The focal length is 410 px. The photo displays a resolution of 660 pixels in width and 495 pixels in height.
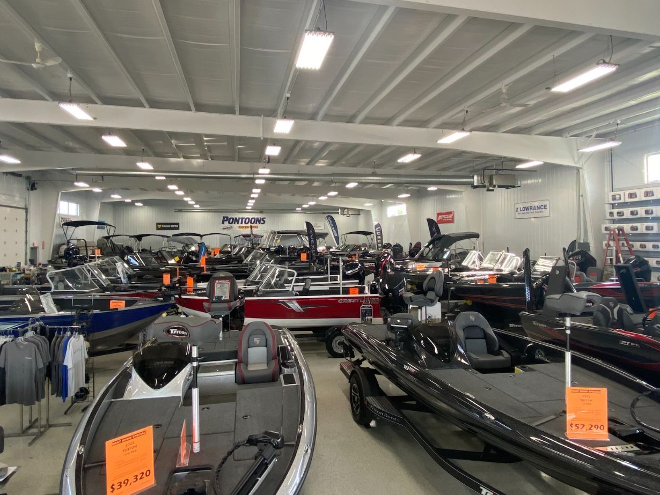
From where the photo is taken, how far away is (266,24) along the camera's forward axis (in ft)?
16.7

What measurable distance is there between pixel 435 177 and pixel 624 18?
1069 cm

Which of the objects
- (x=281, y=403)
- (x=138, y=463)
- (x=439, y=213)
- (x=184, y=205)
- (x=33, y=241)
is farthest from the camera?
(x=184, y=205)

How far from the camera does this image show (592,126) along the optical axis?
10.3 meters

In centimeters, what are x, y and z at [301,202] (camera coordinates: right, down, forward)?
(-192, -311, 2724)

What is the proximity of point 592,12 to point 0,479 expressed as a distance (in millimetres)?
6409

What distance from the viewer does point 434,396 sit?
3067 mm

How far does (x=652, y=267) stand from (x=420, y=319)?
25.1 feet

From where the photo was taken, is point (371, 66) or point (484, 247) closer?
point (371, 66)

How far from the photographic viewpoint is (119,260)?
32.6ft

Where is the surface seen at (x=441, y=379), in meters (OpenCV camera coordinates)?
(0.87, 1.02, 3.24)

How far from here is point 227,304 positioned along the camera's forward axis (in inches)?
262

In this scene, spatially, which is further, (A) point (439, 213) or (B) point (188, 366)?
(A) point (439, 213)

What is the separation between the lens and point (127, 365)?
336 centimetres

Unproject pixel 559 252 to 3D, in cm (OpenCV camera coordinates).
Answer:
(754, 12, 1353)

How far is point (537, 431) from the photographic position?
2.42 meters

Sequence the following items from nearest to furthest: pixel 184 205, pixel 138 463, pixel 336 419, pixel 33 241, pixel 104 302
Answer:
pixel 138 463, pixel 336 419, pixel 104 302, pixel 33 241, pixel 184 205

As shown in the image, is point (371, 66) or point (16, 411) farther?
point (371, 66)

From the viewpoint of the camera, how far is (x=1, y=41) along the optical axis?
5.52 meters

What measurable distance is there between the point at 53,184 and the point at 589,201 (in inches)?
746

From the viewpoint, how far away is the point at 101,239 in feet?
45.1

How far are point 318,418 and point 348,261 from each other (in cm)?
676

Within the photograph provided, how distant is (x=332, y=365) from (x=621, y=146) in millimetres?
10136
